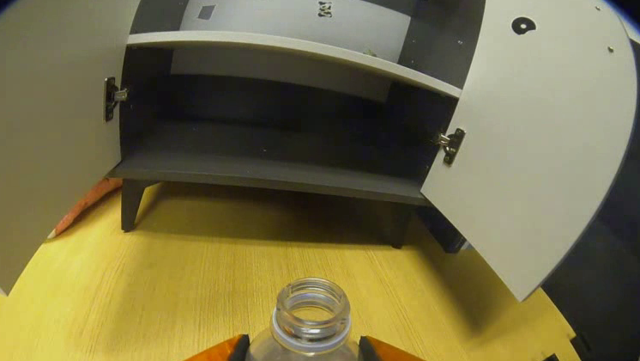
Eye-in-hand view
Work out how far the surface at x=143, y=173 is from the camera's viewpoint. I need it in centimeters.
27.4 cm
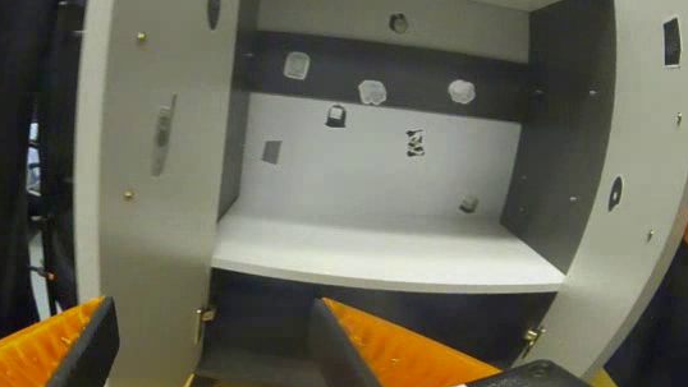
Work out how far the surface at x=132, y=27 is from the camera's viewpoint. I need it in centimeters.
16.4 cm
